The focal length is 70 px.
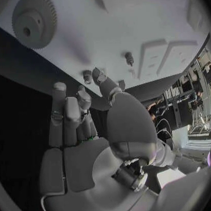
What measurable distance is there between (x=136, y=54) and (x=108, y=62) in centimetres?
5.7

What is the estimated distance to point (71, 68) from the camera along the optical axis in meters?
0.12

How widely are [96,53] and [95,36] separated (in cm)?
2.8

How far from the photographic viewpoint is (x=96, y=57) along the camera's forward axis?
0.11 metres

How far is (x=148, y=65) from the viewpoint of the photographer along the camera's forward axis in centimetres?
13.8

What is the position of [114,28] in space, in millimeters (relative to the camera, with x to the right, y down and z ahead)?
(14, -79, 67)

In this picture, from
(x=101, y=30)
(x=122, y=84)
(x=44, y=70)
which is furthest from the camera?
(x=122, y=84)

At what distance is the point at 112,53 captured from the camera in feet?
0.35

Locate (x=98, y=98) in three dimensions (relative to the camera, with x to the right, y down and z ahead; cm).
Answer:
(-3.6, -2.9, 33.3)

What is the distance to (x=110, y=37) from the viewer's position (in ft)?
0.26

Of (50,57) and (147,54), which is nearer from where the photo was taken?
(50,57)

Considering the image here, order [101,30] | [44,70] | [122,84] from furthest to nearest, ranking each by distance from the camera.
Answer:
[122,84] > [44,70] > [101,30]

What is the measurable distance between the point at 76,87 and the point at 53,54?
0.12 meters

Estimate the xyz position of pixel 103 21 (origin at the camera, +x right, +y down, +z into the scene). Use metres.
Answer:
(0.000, -0.079, 0.057)

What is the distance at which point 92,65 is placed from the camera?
0.416 ft

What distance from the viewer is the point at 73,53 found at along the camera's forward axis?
3.59 inches

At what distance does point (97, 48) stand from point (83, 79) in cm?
8.5

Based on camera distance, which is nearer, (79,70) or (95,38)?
(95,38)

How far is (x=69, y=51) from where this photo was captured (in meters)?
0.09

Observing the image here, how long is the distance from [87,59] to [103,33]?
0.05m

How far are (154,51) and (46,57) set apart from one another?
0.20 meters

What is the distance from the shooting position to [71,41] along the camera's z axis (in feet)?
0.23

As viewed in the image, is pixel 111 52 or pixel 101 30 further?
pixel 111 52
